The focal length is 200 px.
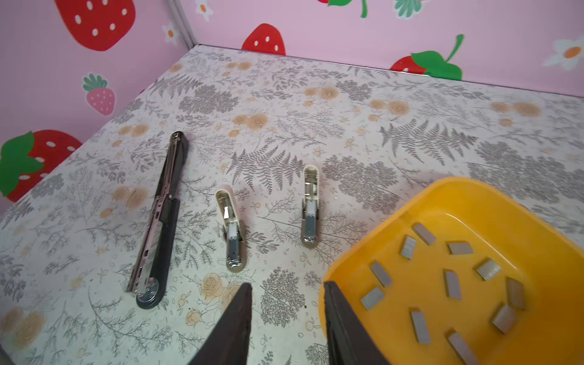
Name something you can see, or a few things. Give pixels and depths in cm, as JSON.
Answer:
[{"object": "yellow plastic bowl", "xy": [443, 189], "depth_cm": 25.7}, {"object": "table cover", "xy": [347, 110], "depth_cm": 42.9}, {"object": "small grey metal staple strips", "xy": [453, 285], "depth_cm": 24.0}, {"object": "black stapler", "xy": [166, 224], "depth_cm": 32.4}]

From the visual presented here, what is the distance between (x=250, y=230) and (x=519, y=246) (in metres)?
0.334

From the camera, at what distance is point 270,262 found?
28.8 cm

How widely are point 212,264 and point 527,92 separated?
64.1 cm

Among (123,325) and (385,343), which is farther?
(123,325)

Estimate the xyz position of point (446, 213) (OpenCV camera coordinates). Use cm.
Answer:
(22.0, 4.7, 28.4)

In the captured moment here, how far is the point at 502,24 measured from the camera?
1.219 feet

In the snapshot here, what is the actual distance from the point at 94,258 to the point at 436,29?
2.417 ft

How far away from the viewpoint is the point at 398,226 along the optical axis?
0.272 metres

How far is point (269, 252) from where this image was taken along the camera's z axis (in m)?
0.295

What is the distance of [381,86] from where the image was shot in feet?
1.489

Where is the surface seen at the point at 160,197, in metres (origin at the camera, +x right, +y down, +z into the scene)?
(-0.213, 0.032, 0.340)

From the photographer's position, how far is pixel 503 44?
389 millimetres

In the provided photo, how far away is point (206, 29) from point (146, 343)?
754 millimetres

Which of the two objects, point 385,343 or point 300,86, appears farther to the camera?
point 300,86

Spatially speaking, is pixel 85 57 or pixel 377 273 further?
pixel 85 57

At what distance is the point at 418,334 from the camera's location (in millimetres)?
222

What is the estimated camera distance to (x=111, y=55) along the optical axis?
53.4cm
